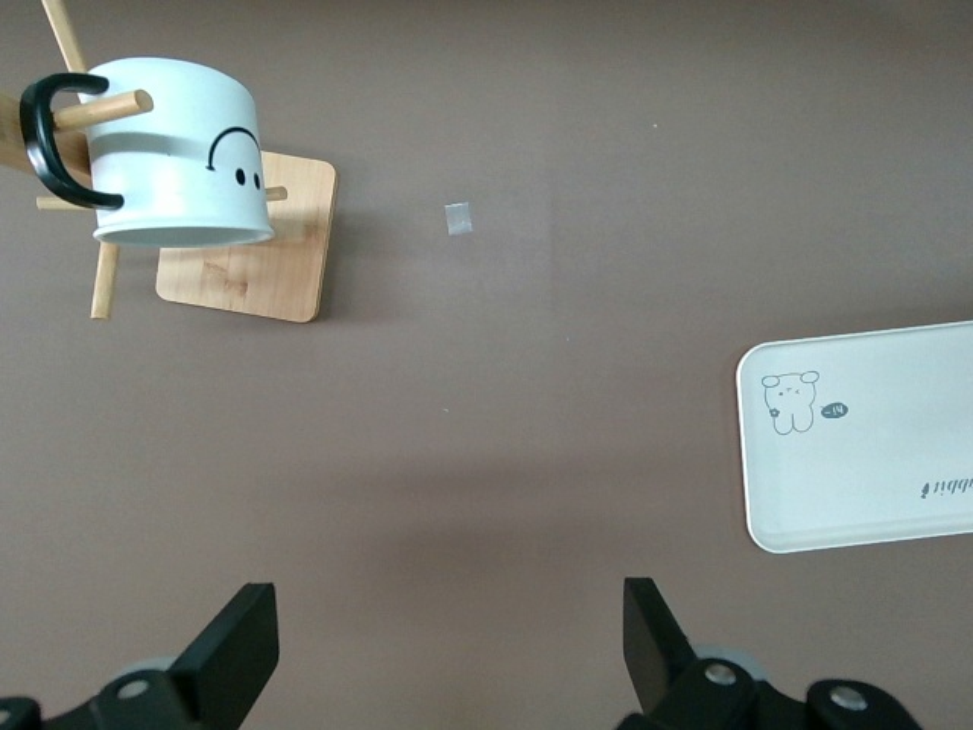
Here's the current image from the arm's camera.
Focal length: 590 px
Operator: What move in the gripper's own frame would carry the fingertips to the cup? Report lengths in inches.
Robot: left by 5.9 / up by 6.0 / forward by 5.8
